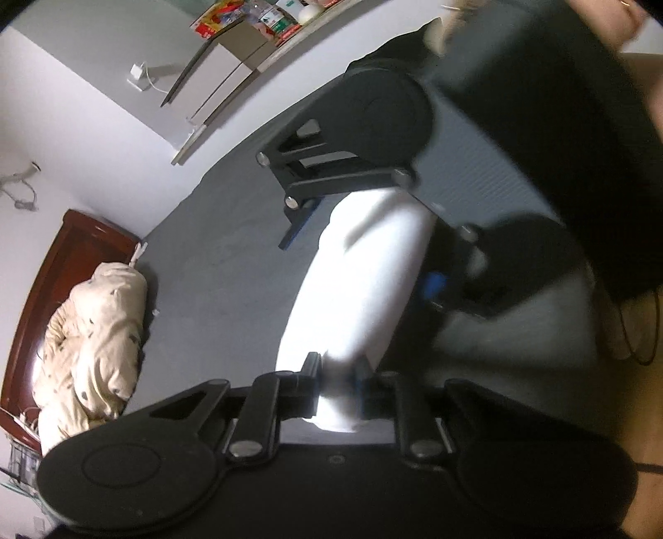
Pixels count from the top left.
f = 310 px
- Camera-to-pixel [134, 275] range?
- I'd estimate 81.0 centimetres.
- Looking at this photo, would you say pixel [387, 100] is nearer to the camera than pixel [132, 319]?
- yes
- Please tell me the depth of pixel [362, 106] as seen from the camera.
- I'd say 10.2 centimetres.
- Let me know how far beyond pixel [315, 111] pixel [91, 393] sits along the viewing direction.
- The gap is 40.8 centimetres.
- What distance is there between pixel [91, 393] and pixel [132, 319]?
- About 22.2 centimetres apart.
